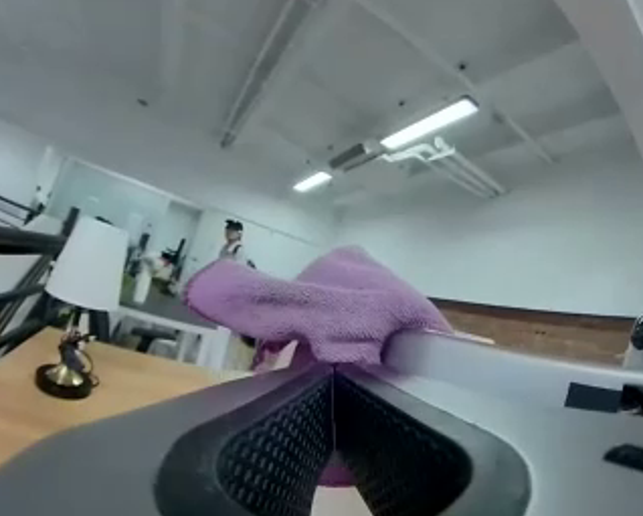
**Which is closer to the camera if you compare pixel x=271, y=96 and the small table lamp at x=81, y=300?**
the small table lamp at x=81, y=300

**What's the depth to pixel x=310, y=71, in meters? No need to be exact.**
3.21 meters

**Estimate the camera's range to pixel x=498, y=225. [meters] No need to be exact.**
3.44 meters

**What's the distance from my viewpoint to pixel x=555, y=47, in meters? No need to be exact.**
1.73 meters

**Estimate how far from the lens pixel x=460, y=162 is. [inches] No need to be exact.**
122 inches

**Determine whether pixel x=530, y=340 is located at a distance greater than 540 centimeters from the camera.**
no

